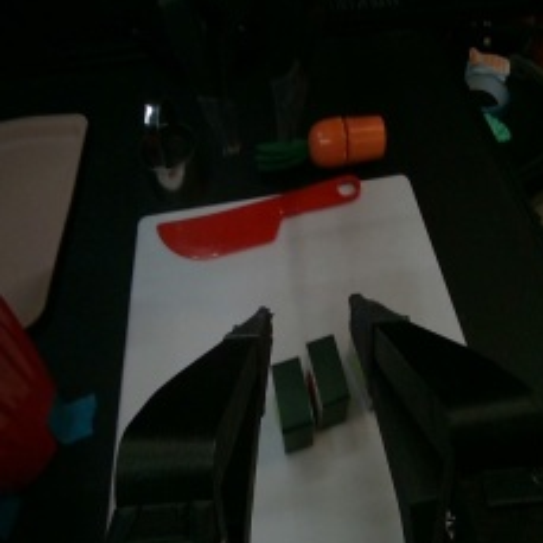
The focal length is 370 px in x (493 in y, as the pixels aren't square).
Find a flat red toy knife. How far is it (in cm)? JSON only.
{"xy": [250, 221], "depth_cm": 33.1}
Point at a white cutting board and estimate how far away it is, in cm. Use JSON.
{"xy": [205, 311], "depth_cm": 29.3}
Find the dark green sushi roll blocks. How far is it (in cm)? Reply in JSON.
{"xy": [292, 397], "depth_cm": 22.3}
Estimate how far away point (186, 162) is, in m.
0.334
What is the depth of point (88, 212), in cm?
34.7
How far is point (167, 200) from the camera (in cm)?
34.8
